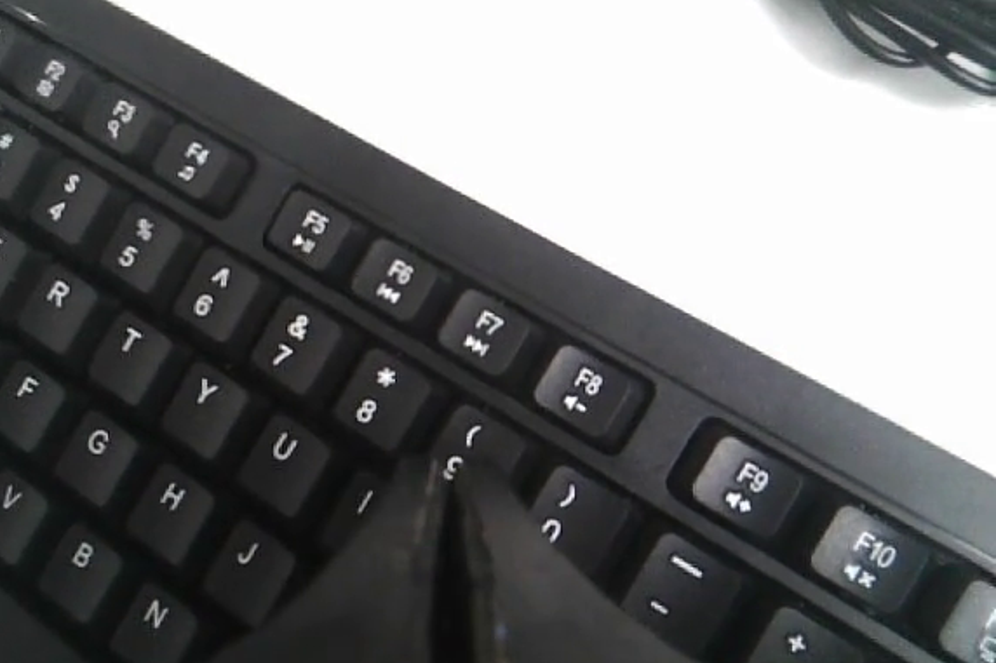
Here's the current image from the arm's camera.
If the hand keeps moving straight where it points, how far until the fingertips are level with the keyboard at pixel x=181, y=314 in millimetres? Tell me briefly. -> 52 mm.
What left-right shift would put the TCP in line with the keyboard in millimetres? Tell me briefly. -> Best guess: 49 mm left.
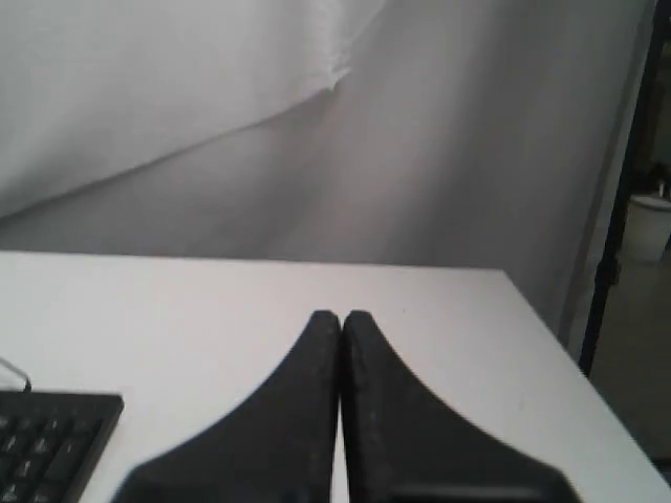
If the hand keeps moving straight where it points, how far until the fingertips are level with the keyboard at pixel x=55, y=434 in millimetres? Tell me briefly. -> 194 mm.
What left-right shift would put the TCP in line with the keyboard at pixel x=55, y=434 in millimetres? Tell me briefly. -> Best guess: 195 mm left.
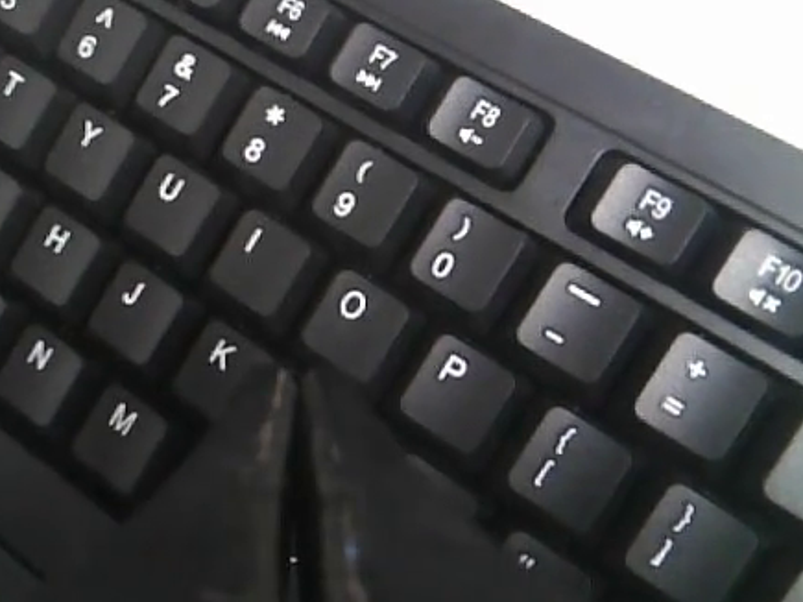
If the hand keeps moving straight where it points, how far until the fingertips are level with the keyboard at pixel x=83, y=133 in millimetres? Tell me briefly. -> 60 mm.
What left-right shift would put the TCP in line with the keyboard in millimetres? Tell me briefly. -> Best guess: 37 mm left.
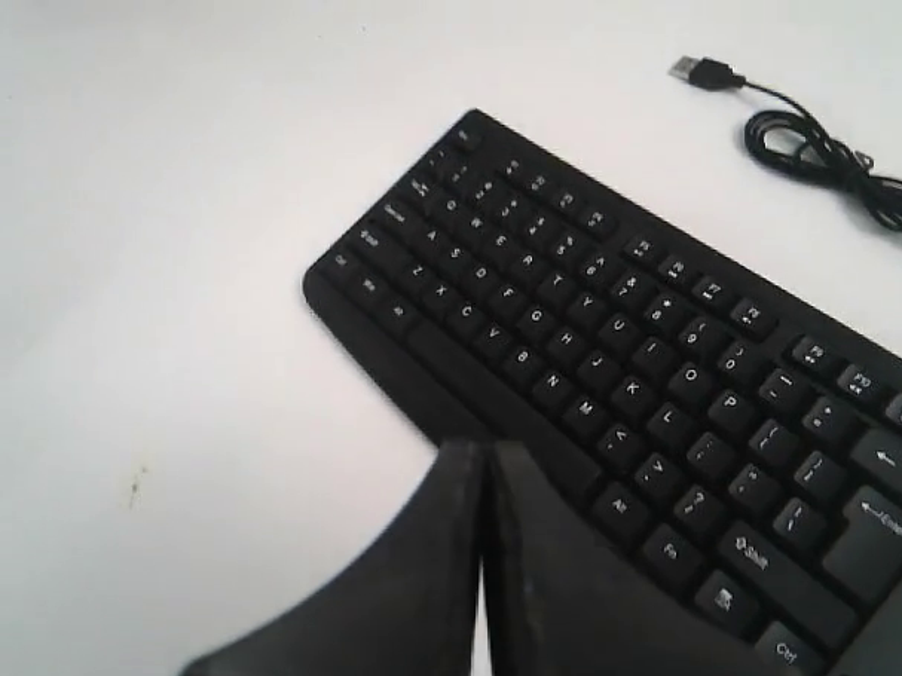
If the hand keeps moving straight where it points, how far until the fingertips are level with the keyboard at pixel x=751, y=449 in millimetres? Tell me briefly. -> 146 mm.
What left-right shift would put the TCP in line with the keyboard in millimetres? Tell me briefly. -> Best guess: 106 mm right.
